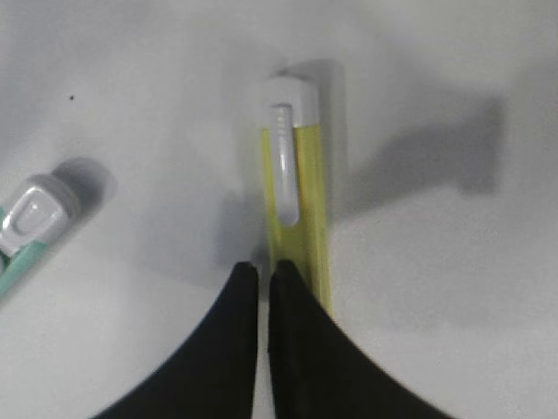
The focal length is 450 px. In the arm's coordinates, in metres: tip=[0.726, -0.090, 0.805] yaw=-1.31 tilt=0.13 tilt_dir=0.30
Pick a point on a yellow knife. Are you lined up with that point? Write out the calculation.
Yellow knife: at (297, 198)
Spot straight below the gripper: (259, 261)
Gap right in the picture ≈ 0.011 m
Gap up in the picture ≈ 0.020 m
Picture right, in the arm's axes = (cos(yaw), sin(yaw)) = (cos(-1.31), sin(-1.31)) = (0.258, -0.966)
Picture up, in the arm's axes = (-sin(yaw), cos(yaw)) = (0.966, 0.258)
Move = gap right × picture right + gap up × picture up = 0.011 × (0.258, -0.966) + 0.020 × (0.966, 0.258) = (0.022, -0.005) m
Goal = tip + move = (0.726, -0.090) + (0.022, -0.005) = (0.748, -0.095) m
Distance to move = √(0.022² + (-0.005)²) = 0.023 m
Lined up (within 0.02 m)? 0.023 ≥ 0.02, so no
